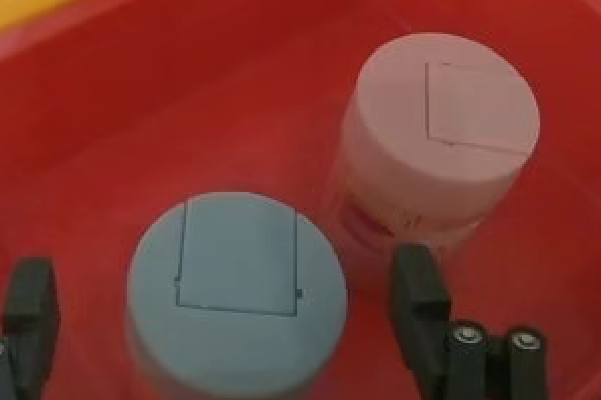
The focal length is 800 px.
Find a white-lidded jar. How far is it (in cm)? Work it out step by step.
Location: (436, 142)
Opposite edges: (342, 136), (504, 193)
Size in the image = sqrt((504 - 342)^2 + (193 - 136)^2) = 172 px
Real size ≈ 4.5 cm
Depth = focal length * real size / size in the image = 800 * 4.5 / 172 = 20.9 cm
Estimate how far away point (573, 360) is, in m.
0.254
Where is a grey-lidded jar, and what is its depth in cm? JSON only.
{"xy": [235, 300], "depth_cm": 17.8}
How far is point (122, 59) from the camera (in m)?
0.271
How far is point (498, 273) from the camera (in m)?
0.273
